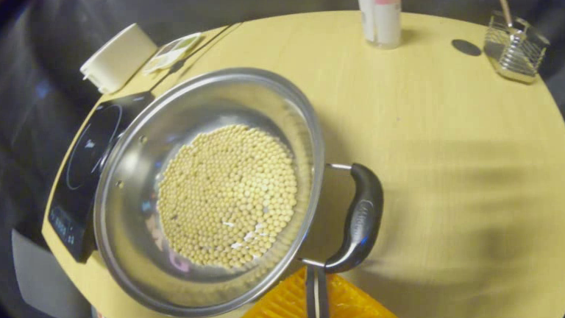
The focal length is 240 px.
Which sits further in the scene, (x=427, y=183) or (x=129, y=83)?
(x=129, y=83)

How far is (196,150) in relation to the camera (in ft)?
0.880

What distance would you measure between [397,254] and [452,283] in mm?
65

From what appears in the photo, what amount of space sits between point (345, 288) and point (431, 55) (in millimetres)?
376

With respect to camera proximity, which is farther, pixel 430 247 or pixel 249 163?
pixel 249 163

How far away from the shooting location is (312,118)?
161mm

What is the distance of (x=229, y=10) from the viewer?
0.479 metres

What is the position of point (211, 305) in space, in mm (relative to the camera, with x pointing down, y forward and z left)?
(122, 140, 59)

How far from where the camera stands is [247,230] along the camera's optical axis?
0.210m

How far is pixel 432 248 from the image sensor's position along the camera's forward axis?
6.43 inches

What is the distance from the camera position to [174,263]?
20.9cm

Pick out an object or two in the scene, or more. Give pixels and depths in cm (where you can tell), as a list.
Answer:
- wooden table [468,147]: 19.8 cm
- black induction cooktop [86,162]
- steel pot [211,191]: 24.2 cm

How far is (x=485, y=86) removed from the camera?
0.230m

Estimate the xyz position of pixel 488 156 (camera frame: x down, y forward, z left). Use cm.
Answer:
(-0.8, 18.6, -22.3)

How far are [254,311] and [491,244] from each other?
0.705ft

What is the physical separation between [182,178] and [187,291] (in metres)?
0.142

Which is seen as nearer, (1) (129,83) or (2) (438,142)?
(2) (438,142)

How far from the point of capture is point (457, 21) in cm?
31.7
